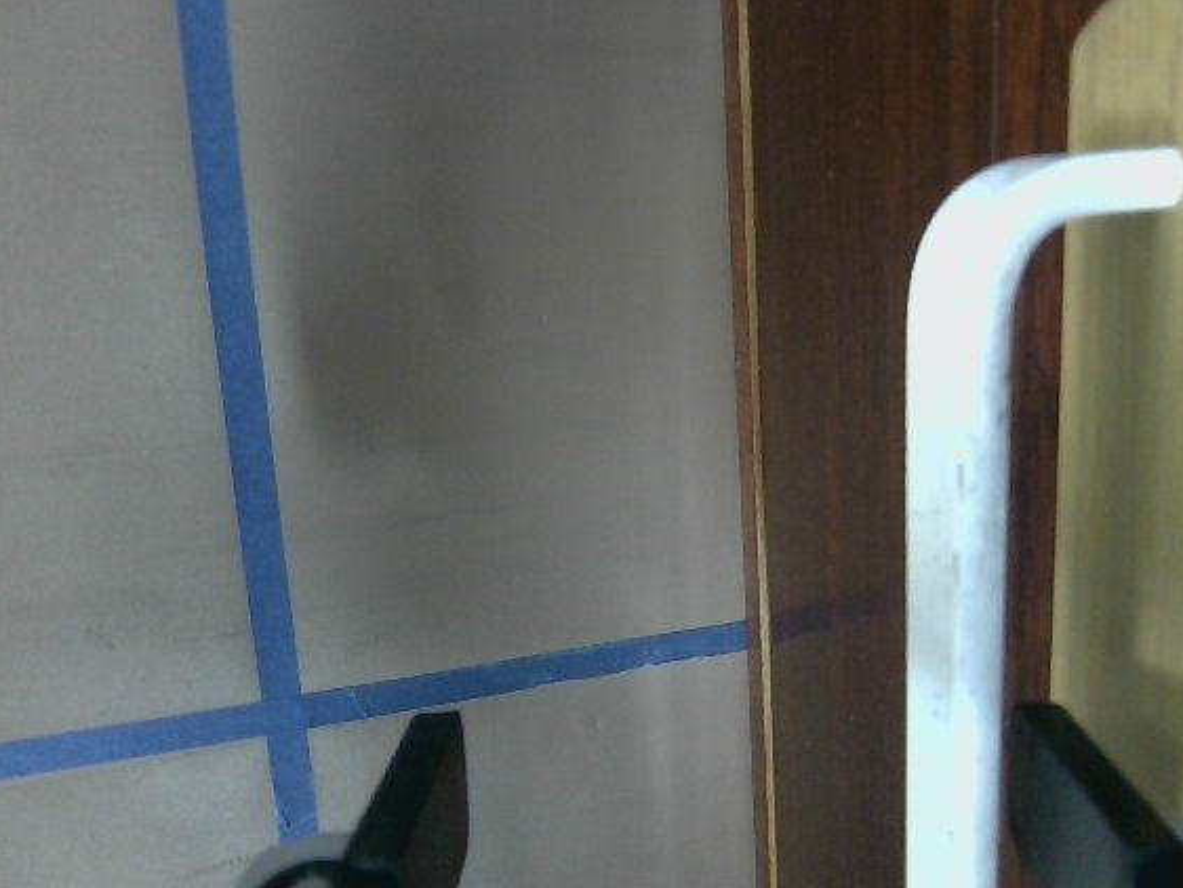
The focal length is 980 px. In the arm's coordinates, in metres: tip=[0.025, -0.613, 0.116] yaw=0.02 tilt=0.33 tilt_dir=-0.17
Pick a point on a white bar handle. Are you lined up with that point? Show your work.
White bar handle: pixel (979, 240)
Where the gripper would land: (566, 523)
Error right in the picture ≈ 0.020 m
Error up in the picture ≈ 0.081 m
Picture right, in the arm's axes = (cos(yaw), sin(yaw)) = (cos(0.02), sin(0.02)) = (1.000, 0.020)
Picture up, in the arm's axes = (-sin(yaw), cos(yaw)) = (-0.020, 1.000)
Move = error right × picture right + error up × picture up = 0.020 × (1.000, 0.020) + 0.081 × (-0.020, 1.000) = (0.018, 0.081) m
Goal = tip + move = (0.025, -0.613) + (0.018, 0.081) = (0.043, -0.532) m
Distance to move = √(0.018² + 0.081²) = 0.083 m
Lined up (within 0.02 m)? 0.083 ≥ 0.02, so no
